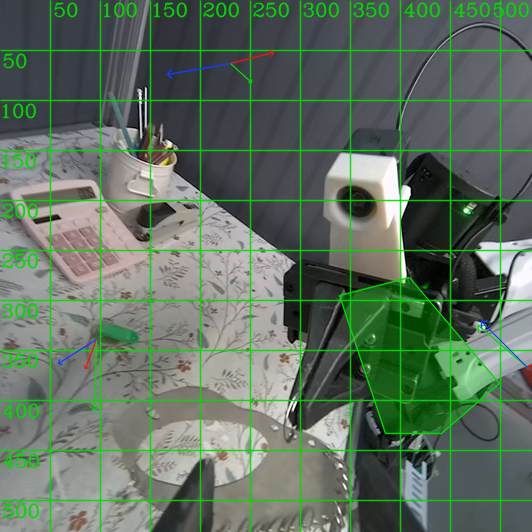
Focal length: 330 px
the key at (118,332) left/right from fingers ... left by 20 cm
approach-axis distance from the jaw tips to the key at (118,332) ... 28 cm
